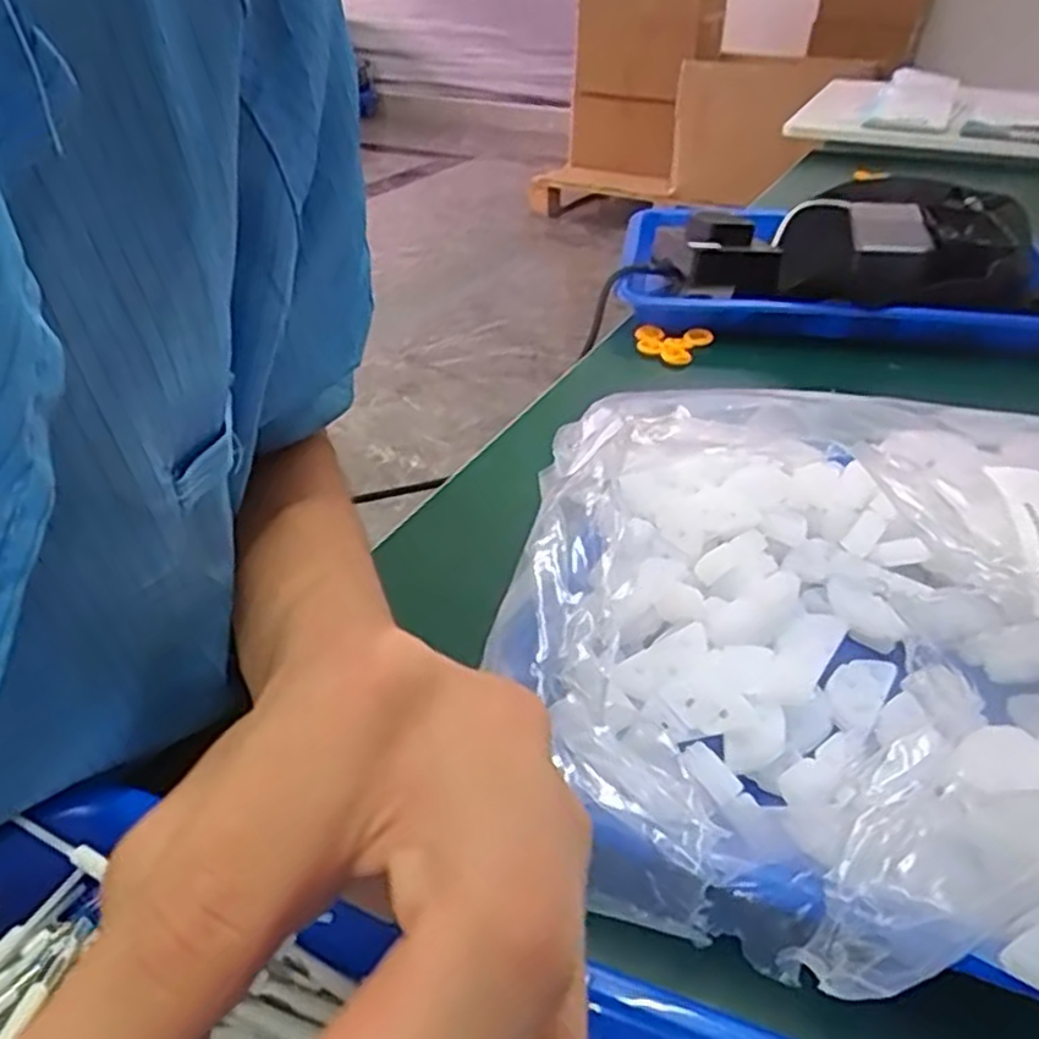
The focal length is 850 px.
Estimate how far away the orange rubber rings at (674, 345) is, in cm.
58.9
